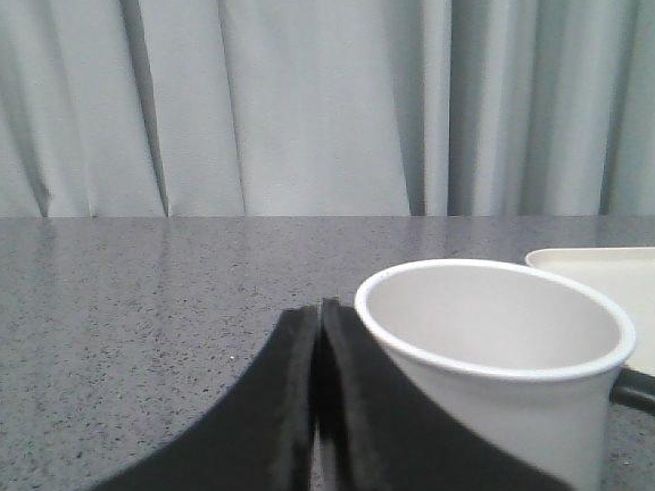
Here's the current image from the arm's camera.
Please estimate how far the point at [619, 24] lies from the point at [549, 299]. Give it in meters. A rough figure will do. About 0.49 m, straight-line.
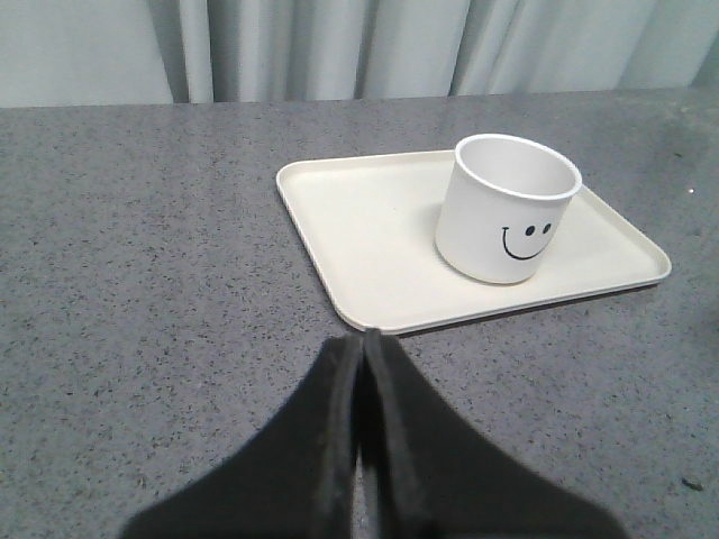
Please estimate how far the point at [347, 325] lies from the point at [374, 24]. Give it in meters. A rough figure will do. About 0.43 m, straight-line.
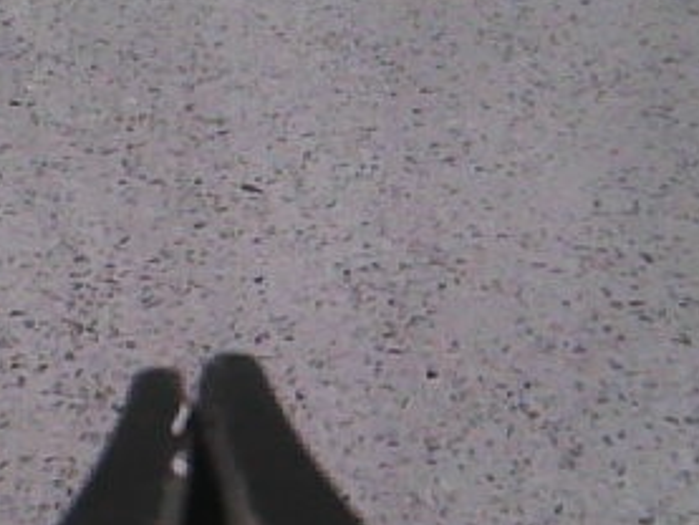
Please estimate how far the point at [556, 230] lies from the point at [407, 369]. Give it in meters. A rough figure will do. About 0.06 m, straight-line.
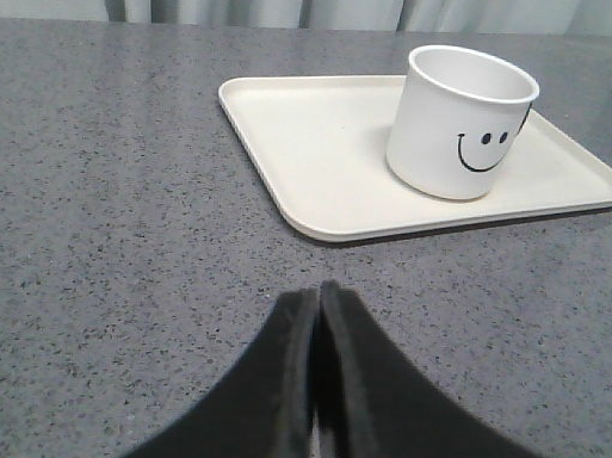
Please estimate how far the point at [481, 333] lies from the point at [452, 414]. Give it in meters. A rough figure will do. About 0.27 m, straight-line.
